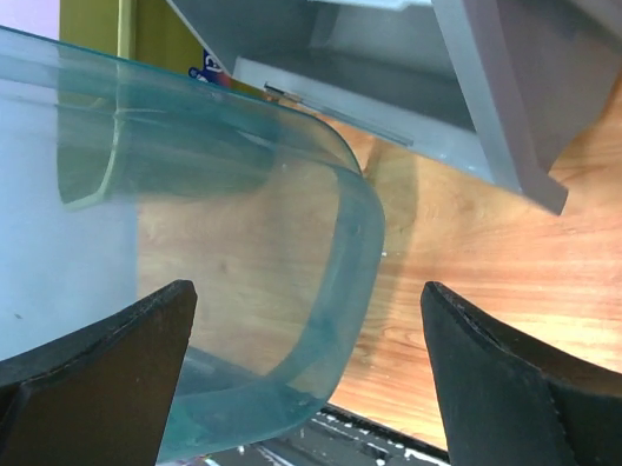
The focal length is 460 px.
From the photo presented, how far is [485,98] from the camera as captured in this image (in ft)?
0.514

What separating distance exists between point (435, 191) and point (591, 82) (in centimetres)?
13.8

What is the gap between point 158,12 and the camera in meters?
0.390

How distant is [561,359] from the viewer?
0.082 m

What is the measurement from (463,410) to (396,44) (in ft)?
1.047

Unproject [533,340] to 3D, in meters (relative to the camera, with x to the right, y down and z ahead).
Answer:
(0.046, 0.022, 0.093)

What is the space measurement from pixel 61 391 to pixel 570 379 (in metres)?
0.083

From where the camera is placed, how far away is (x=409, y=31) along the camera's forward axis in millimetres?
348

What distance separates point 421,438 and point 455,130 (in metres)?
0.234

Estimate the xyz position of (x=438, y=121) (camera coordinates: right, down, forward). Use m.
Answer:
(0.064, -0.056, 0.226)

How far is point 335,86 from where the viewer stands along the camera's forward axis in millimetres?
289

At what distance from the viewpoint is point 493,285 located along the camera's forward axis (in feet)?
0.958

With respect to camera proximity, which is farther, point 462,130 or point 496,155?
point 462,130

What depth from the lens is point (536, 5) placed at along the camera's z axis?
0.492ft

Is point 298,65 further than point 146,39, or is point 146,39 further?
point 146,39

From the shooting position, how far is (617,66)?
0.212m

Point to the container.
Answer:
[131, 187]

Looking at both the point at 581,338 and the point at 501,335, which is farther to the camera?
the point at 581,338
